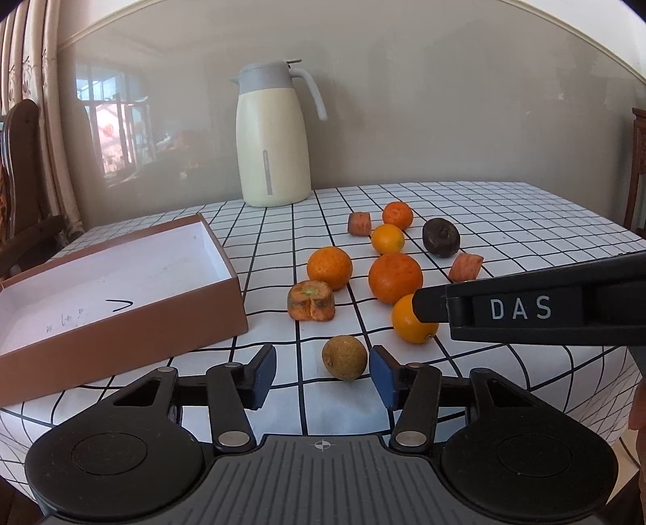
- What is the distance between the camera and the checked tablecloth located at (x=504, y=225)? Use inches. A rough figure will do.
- Depth: 15 in.
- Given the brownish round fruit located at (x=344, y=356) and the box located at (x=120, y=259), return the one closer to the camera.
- Looks like the brownish round fruit.
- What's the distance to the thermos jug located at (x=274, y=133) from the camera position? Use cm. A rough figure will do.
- Around 47 cm.
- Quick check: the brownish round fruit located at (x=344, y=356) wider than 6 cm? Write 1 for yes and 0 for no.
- 0
